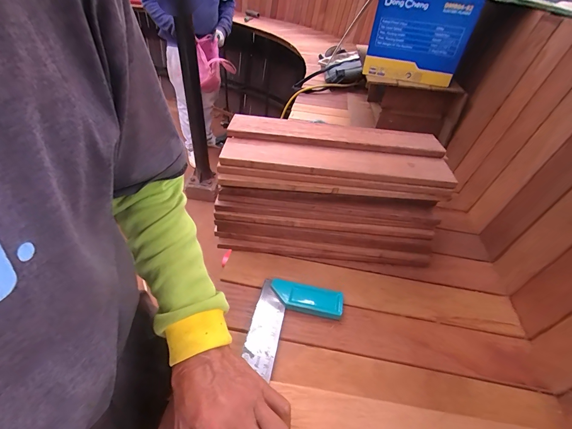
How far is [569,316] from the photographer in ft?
1.206

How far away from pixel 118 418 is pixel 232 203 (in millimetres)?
278

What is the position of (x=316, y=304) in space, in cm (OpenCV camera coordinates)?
(4.1, 12.0, 40.2)

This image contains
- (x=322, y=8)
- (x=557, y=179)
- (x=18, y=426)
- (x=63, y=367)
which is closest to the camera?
(x=18, y=426)

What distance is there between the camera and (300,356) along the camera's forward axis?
358mm

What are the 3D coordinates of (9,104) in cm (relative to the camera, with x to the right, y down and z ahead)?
(-12.4, -4.9, 13.5)

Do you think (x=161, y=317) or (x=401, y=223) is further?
(x=401, y=223)

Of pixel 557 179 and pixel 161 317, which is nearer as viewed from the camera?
pixel 161 317

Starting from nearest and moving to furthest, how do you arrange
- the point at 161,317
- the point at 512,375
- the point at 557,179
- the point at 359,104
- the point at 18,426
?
the point at 18,426, the point at 161,317, the point at 512,375, the point at 557,179, the point at 359,104

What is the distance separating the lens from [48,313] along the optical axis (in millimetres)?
183

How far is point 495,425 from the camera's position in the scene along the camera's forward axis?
0.309 meters

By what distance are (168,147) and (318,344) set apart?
11.35 inches

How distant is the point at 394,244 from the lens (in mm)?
466

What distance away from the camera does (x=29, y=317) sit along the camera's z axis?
173 millimetres

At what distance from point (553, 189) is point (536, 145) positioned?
0.317ft

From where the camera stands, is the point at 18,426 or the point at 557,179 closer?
the point at 18,426

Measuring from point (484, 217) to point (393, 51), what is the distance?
41.8 cm

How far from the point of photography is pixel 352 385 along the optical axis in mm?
337

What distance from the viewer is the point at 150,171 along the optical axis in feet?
0.991

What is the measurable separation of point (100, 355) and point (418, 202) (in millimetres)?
419

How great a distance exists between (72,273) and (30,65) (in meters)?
0.118

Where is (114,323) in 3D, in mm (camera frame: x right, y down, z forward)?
(-142, 91, 250)

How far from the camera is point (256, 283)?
1.417 feet
